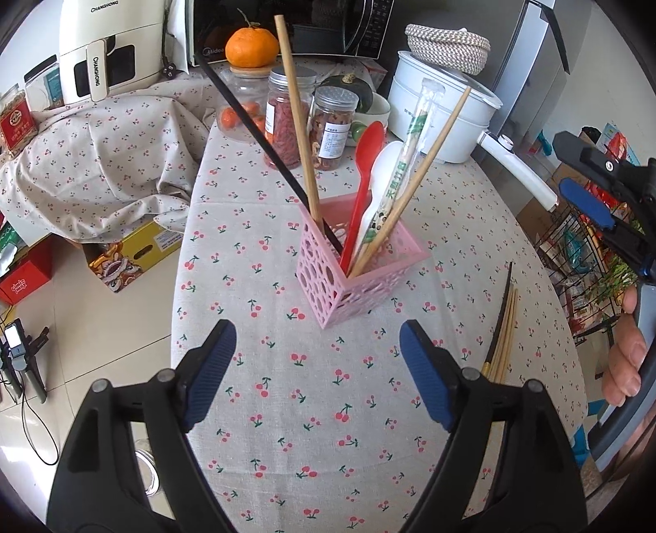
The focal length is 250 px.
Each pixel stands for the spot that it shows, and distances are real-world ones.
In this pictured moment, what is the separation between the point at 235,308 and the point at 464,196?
42.7cm

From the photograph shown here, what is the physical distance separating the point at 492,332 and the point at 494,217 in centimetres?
24.6

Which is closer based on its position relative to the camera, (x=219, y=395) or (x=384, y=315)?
(x=219, y=395)

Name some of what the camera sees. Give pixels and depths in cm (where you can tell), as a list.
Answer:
- white spoon (383, 176): 18.8 cm
- cherry-print tablecloth (287, 394): 19.8 cm
- pink perforated holder (361, 271)

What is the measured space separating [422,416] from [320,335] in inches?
5.32

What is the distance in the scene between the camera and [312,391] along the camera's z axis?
203 mm

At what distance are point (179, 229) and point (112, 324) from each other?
307mm

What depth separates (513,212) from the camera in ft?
3.159

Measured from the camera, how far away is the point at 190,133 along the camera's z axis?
16.63 inches

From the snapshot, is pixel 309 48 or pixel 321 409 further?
pixel 309 48

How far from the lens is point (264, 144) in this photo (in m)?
0.139

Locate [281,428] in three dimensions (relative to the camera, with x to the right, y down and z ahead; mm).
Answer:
(-31, 146, 179)

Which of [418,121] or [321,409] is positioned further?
[321,409]

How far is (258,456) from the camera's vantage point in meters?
0.160

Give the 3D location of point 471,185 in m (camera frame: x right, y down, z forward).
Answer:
(0.317, -0.147, 0.432)

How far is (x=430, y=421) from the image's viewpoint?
0.635 ft

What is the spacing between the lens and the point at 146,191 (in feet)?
1.497

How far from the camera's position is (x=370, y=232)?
8.19 inches
